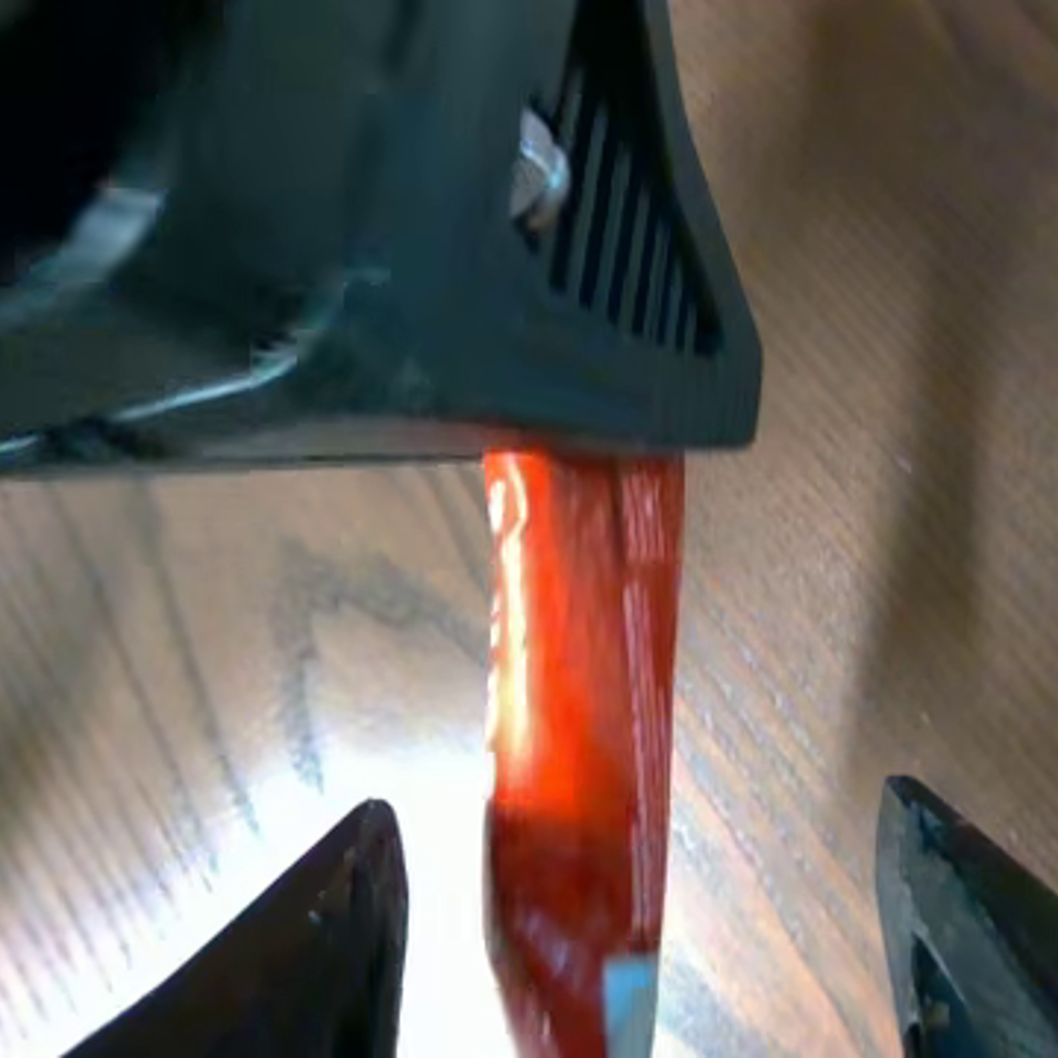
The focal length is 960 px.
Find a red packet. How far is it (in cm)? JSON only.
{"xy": [583, 662], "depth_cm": 9.5}
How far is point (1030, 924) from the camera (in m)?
0.067
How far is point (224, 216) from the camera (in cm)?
4.3
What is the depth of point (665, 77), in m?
0.088
